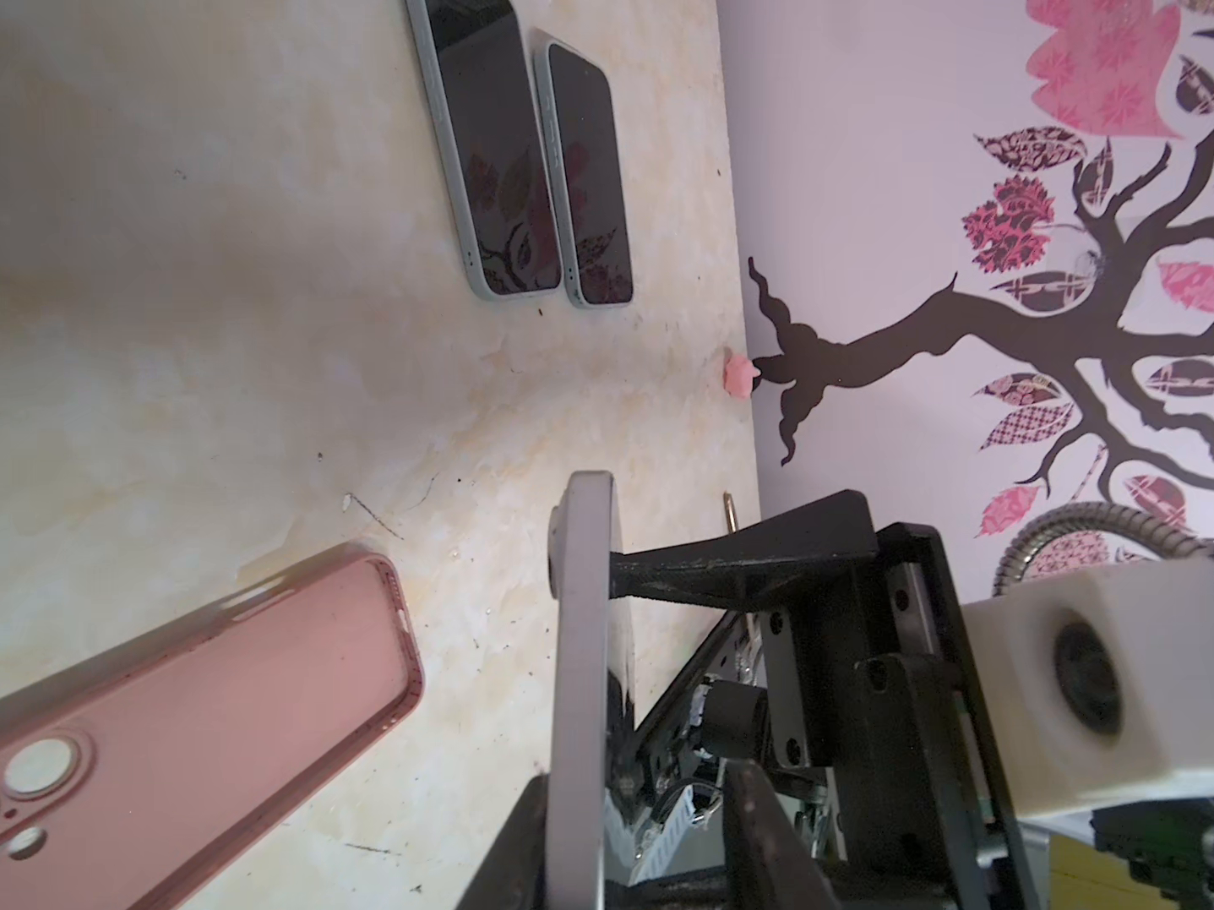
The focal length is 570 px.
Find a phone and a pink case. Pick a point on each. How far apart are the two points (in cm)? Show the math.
Phone: at (471, 47), depth ≈ 28.9 cm
Pink case: at (212, 720), depth ≈ 19.8 cm
Gap in the image plane ≈ 29.3 cm
Depth gap = 28.9 − 19.8 = 9.1 cm
Distance = √(gap in the image plane² + depth gap²) = √(29.3² + 9.1²) = 30.7 cm
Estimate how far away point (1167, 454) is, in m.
0.57
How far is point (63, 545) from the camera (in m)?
0.17
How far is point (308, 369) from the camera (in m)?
0.23
